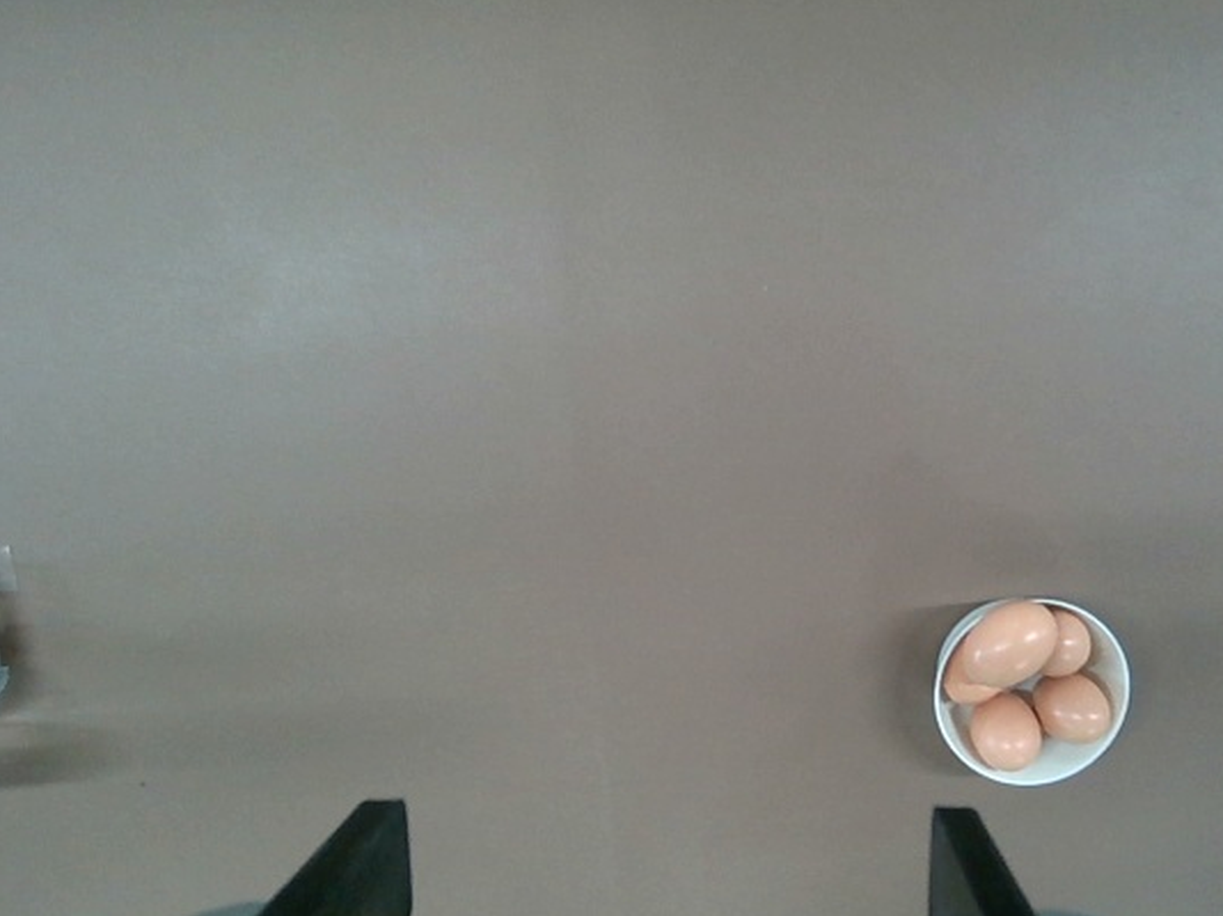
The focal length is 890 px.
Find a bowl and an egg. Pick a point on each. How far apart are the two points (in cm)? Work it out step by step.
Bowl: at (1059, 761), depth ≈ 55.0 cm
Egg: at (1075, 711), depth ≈ 53.5 cm
Offset in the image plane ≈ 3.5 cm
Depth offset = 55.0 − 53.5 = 1.5 cm
Straight-line distance = √(offset in the image plane² + depth offset²) = √(3.5² + 1.5²) = 3.8 cm
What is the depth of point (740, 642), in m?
0.578
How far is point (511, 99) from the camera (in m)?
0.526
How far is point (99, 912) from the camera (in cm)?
61.1
